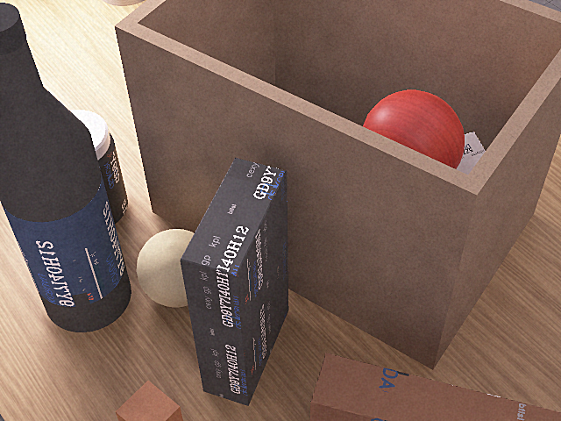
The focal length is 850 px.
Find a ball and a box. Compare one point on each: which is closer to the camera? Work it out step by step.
Ball: at (164, 267), depth ≈ 69.1 cm
Box: at (238, 279), depth ≈ 54.7 cm
Comparison: 54.7 < 69.1
Answer: box
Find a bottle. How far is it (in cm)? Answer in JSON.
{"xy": [56, 195], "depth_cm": 59.0}
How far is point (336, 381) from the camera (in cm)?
59.8
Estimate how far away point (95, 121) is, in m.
0.739
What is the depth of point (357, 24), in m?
0.755
